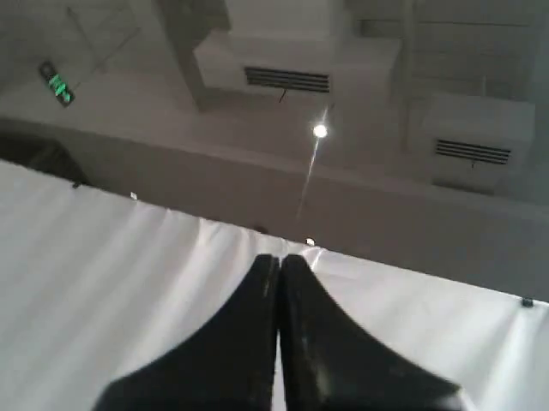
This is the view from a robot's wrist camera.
Looking through the camera, the spot at (184, 99) is about 228 cm away.
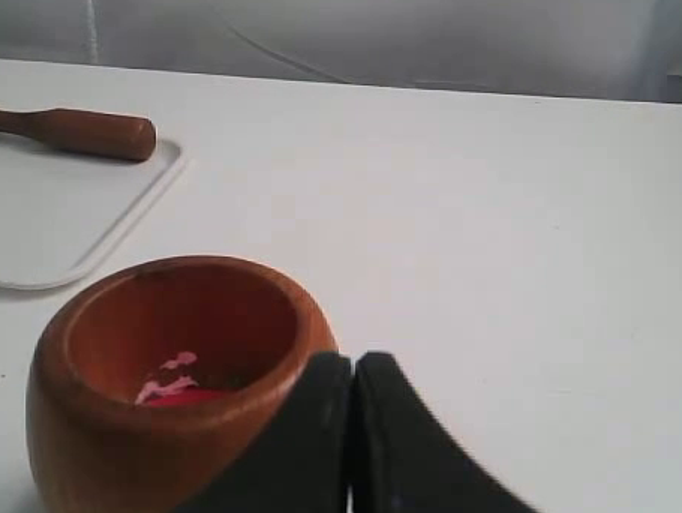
Looking through the camera, the spot at (236, 321) is about 30 cm away.
